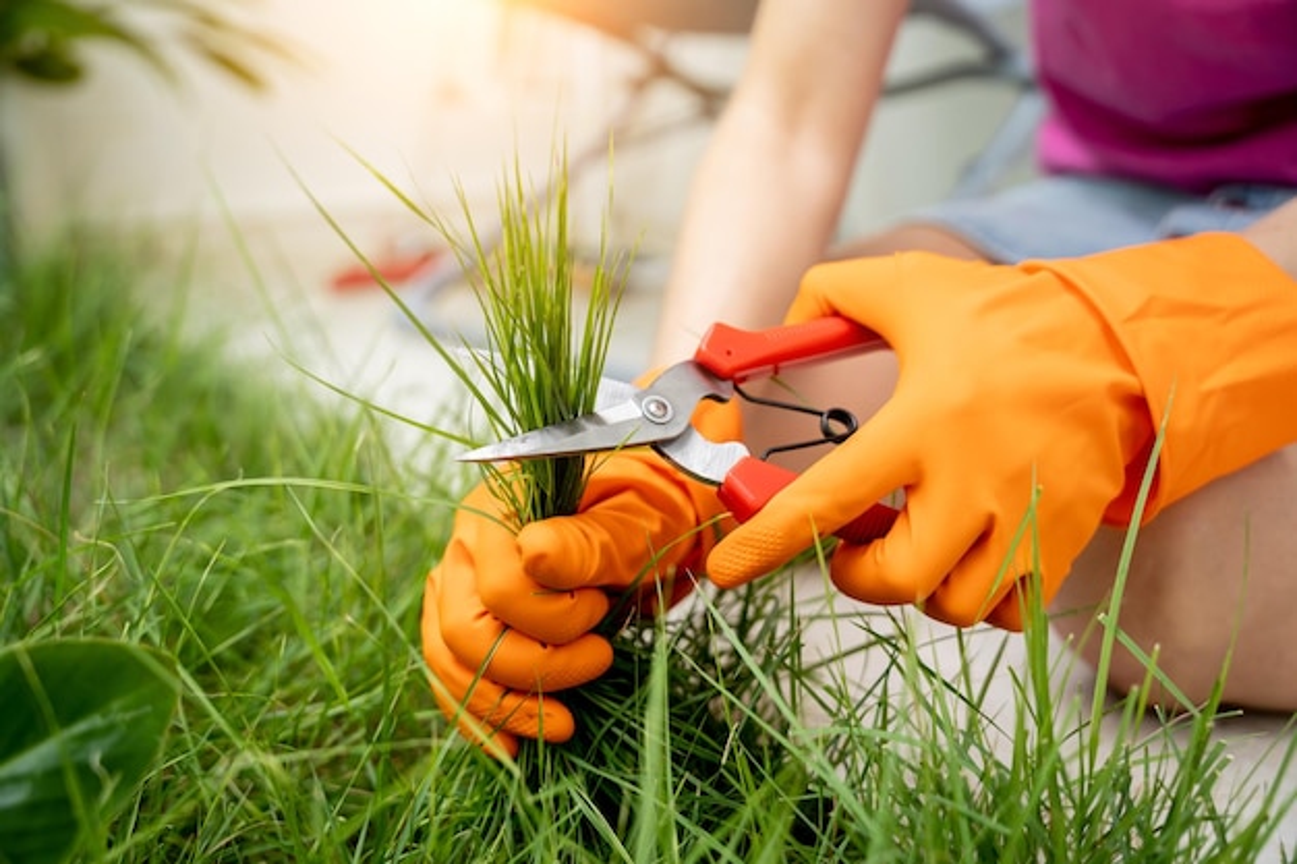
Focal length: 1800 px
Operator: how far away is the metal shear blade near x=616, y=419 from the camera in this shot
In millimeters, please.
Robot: Approx. 637 mm.
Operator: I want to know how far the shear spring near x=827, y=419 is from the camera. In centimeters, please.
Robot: Approx. 66.9 cm.
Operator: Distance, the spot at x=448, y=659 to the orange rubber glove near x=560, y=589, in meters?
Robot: Approx. 0.061 m.
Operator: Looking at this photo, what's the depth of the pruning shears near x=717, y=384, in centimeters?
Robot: Approx. 66.9 cm.
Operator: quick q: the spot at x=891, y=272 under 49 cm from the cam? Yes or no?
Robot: No.
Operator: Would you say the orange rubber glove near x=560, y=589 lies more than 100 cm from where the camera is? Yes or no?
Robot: No.
